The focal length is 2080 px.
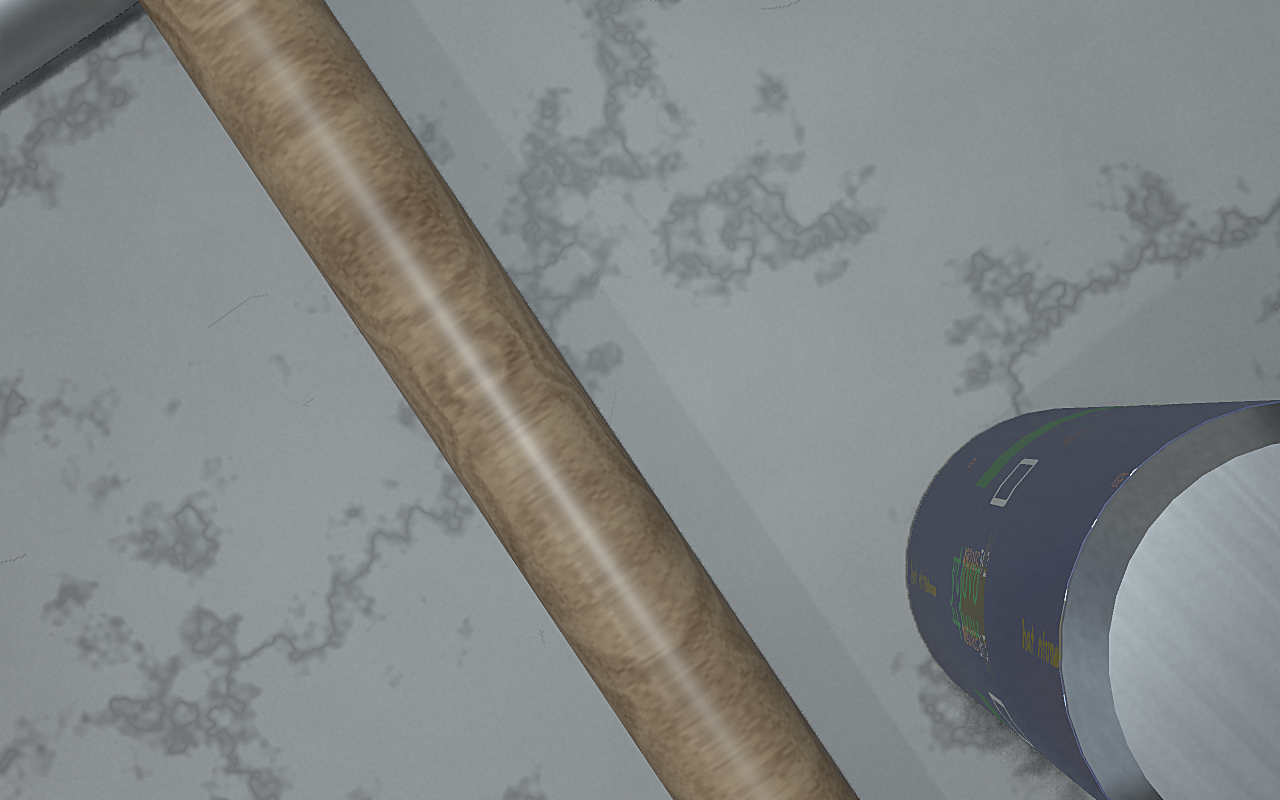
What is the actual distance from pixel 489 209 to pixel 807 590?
0.083 meters

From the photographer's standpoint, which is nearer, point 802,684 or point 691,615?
point 691,615

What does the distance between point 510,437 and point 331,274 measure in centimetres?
3.9

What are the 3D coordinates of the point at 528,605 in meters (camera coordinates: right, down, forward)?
(-0.019, 0.034, 0.348)

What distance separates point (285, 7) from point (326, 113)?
1.8cm

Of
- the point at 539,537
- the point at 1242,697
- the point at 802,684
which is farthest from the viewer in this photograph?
the point at 802,684

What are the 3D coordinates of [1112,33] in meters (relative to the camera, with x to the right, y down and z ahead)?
(0.080, -0.062, 0.350)

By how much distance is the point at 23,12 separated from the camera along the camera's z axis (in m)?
0.326

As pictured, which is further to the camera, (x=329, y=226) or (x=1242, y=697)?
(x=329, y=226)

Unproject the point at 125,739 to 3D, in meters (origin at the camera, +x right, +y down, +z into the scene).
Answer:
(-0.086, 0.057, 0.348)

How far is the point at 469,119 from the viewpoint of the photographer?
1.146 ft

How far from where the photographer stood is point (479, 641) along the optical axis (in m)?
0.348

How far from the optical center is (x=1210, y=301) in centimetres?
34.9

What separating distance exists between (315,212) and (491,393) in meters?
0.040

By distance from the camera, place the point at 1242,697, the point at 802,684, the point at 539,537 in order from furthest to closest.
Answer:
1. the point at 802,684
2. the point at 539,537
3. the point at 1242,697

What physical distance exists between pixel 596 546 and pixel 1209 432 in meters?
0.126

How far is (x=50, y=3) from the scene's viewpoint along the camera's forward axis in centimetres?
32.7

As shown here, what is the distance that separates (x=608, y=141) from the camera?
1.146 feet

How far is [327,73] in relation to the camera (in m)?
0.326

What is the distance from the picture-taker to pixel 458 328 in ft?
1.061

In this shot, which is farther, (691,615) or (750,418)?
(750,418)

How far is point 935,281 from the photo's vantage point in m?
0.349
